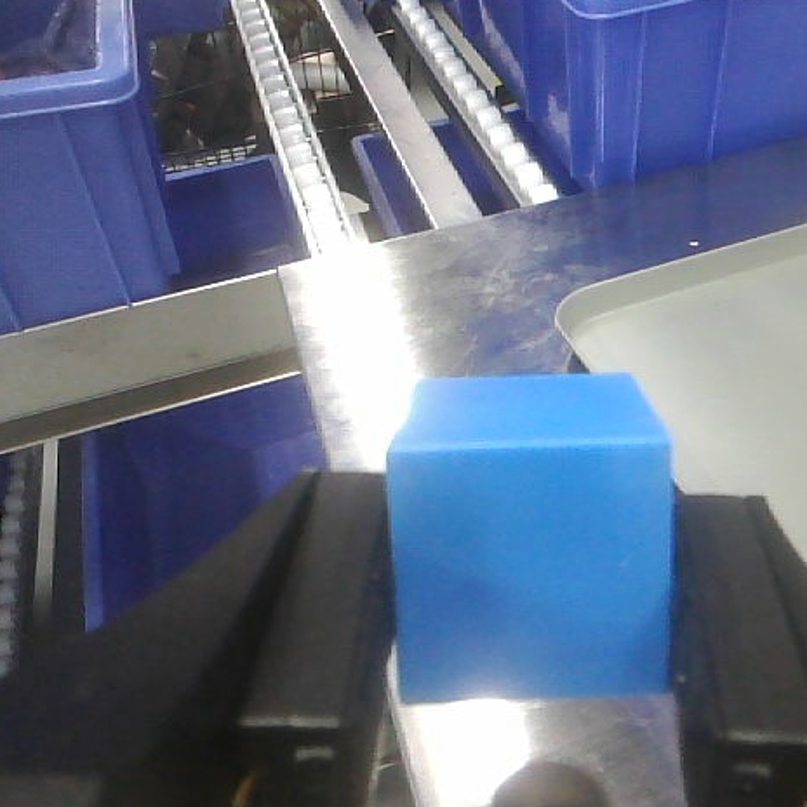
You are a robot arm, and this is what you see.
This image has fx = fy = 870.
To pick up the small matte blue cube, how wide is it across? Roughly 0.033 m
Compare the blue bin at (644, 73) with the small matte blue cube: which one is closer to the camera? The small matte blue cube
